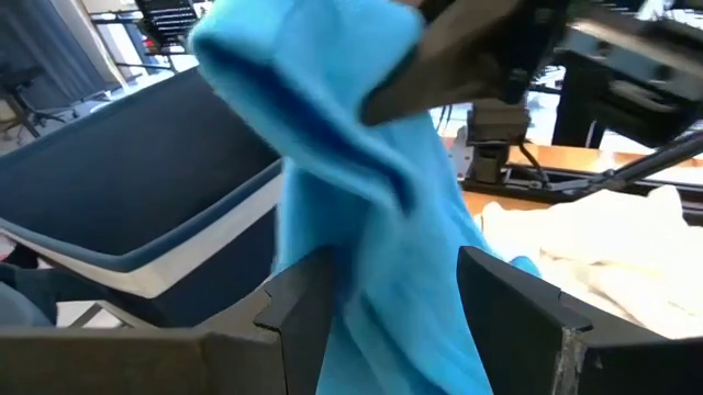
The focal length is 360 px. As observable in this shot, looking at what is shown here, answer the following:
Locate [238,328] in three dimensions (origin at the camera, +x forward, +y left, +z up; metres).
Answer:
(0.059, 0.019, -0.021)

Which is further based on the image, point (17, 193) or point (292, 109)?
point (17, 193)

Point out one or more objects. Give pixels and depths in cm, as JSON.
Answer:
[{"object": "hanging blue cloth", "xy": [374, 219], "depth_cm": 10.3}]

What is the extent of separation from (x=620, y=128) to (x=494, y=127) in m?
0.392

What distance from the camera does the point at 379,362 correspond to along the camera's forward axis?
0.117m

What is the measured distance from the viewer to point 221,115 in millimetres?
527

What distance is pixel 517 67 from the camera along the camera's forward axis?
0.125 m

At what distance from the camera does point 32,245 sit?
0.215 metres

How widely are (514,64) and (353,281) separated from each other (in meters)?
0.093

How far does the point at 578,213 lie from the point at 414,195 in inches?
19.26

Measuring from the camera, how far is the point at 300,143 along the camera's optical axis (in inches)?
3.56

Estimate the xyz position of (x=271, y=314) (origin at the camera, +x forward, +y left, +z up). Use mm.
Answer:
(64, 15, -21)

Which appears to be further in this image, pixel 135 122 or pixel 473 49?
pixel 135 122

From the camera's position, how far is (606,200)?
498mm

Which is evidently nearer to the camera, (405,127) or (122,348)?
(122,348)

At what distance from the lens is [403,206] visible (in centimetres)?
10.4

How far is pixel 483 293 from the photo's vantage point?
84 mm

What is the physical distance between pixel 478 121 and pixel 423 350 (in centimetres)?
45.7
